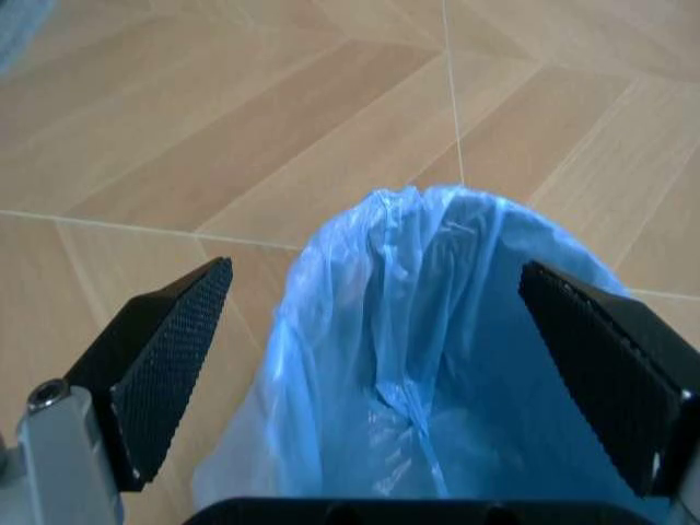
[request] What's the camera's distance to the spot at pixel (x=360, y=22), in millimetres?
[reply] I'd estimate 700 mm.
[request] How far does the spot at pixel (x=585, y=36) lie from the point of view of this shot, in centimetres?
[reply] Maybe 74.2 cm.
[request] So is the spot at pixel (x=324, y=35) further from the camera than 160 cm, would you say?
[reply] No
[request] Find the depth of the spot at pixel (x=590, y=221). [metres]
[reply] About 0.533 m.
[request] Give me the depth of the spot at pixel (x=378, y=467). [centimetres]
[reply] I'd say 35.4 cm.
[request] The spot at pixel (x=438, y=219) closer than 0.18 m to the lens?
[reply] No
